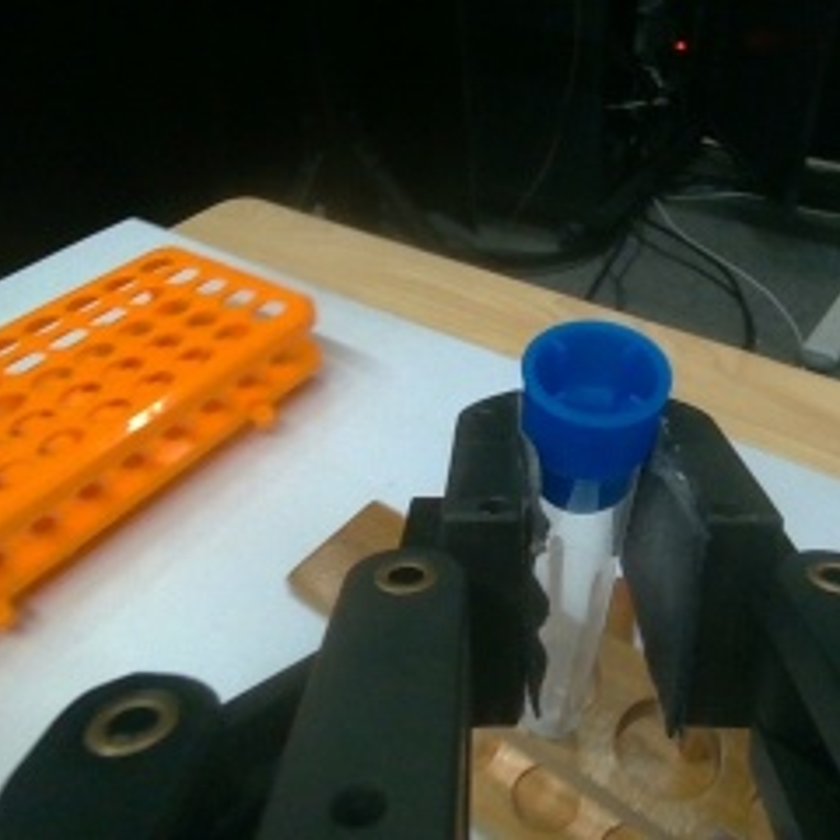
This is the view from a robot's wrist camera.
The ribbed blue plastic cap is approximately 1.3 cm in width.
Measured along its longest side, the ribbed blue plastic cap is about 1.9 cm.
The ribbed blue plastic cap has a depth from the camera of 7.9 cm.
